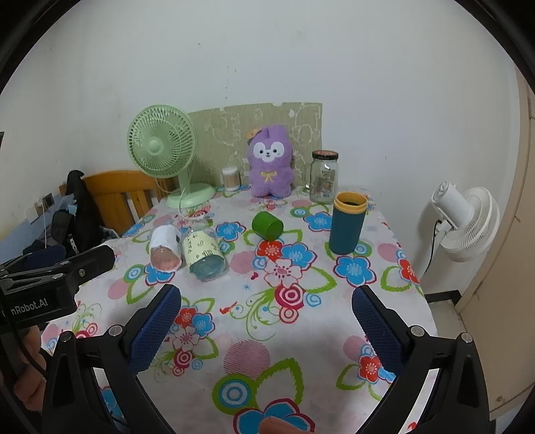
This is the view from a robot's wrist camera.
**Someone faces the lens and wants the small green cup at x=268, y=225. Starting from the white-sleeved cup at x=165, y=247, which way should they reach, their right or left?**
left

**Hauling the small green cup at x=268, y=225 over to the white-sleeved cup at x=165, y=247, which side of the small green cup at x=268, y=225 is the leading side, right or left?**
left

